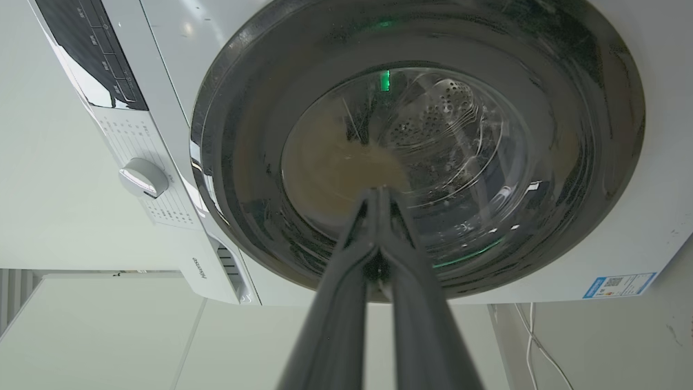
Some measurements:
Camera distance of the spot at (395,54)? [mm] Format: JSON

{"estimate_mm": 301}

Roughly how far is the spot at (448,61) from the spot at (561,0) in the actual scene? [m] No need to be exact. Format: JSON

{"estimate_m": 0.11}

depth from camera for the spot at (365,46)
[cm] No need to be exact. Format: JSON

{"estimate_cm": 30}

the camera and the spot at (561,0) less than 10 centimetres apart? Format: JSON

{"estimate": false}

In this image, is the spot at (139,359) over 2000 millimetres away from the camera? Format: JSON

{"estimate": false}

